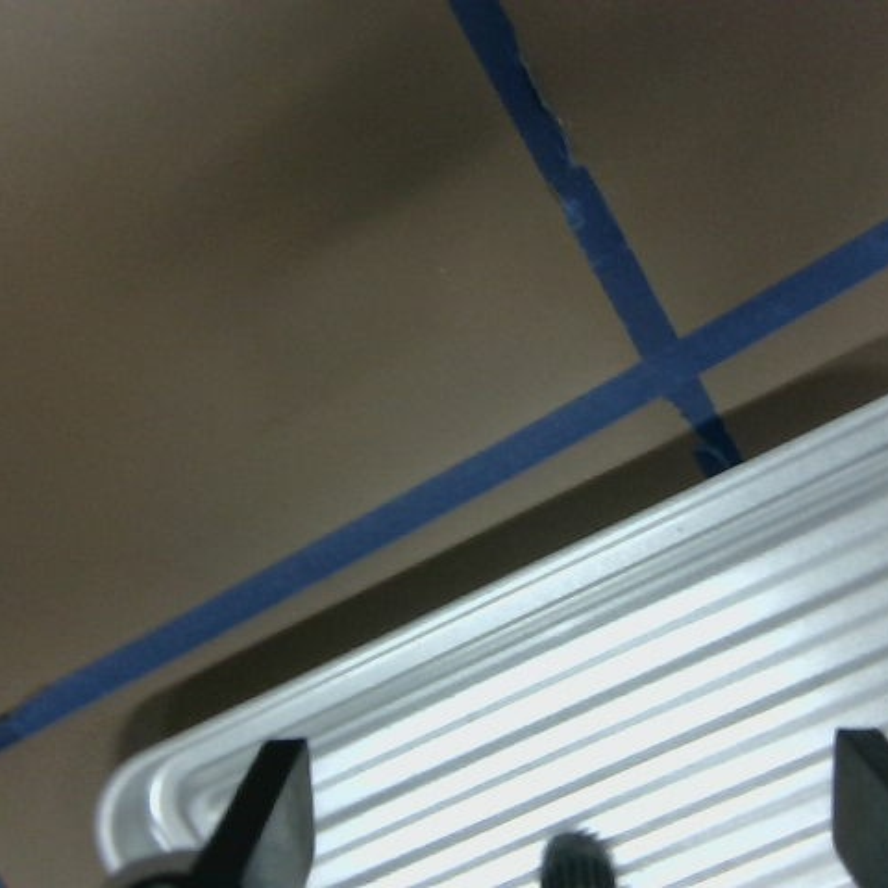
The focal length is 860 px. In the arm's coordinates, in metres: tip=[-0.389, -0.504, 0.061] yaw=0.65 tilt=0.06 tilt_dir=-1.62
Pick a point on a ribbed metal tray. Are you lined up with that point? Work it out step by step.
Ribbed metal tray: at (650, 689)
Where the gripper would land: (559, 630)
Gap right in the image ~ 0.023 m
Gap up in the image ~ -0.016 m
Image right, in the arm's axes = (cos(yaw), sin(yaw)) = (cos(0.65), sin(0.65)) = (0.796, 0.605)
Image up, in the arm's axes = (-sin(yaw), cos(yaw)) = (-0.605, 0.796)
Move = gap right * image right + gap up * image up = 0.023 * (0.796, 0.605) + (-0.016) * (-0.605, 0.796) = (0.028, 0.001) m
New position = tip + move = (-0.389, -0.504) + (0.028, 0.001) = (-0.361, -0.503) m
Distance to move = sqrt(0.028**2 + 0.001**2) = 0.028 m
Lined up (within 0.02 m)? 0.028 >= 0.02, so no
